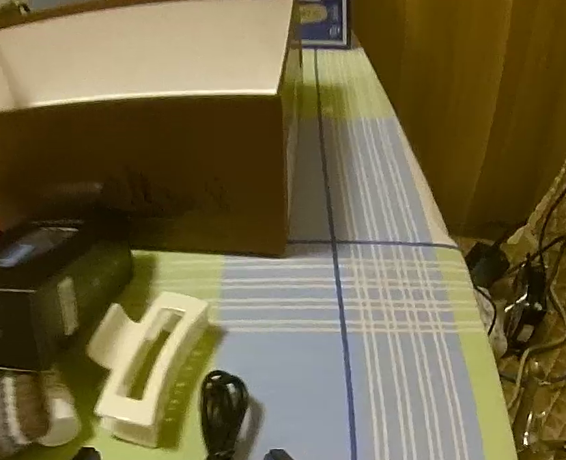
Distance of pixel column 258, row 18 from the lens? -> 47.2cm
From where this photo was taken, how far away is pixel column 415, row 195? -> 39.3cm
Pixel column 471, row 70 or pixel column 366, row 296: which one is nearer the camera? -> pixel column 366, row 296
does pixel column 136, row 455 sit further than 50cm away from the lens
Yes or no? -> no
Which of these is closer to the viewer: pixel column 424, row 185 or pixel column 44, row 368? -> pixel column 44, row 368
